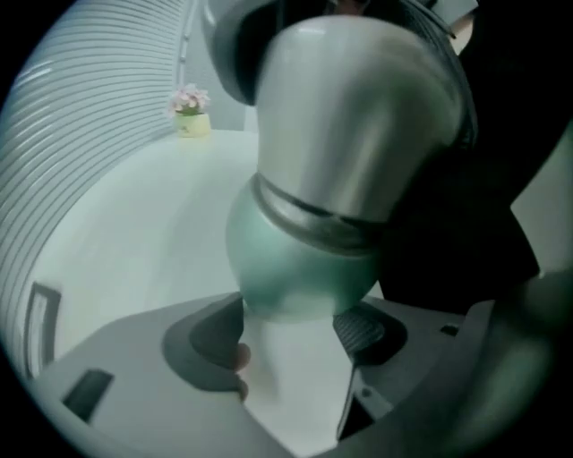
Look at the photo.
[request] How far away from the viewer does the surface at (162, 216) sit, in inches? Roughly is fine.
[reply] 6
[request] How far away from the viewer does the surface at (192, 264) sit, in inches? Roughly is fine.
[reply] 4
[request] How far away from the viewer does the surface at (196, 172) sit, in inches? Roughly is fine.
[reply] 9
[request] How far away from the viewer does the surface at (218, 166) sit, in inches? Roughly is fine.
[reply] 10
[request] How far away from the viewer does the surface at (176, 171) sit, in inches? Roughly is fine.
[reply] 8
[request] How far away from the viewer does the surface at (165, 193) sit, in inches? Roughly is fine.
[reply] 7
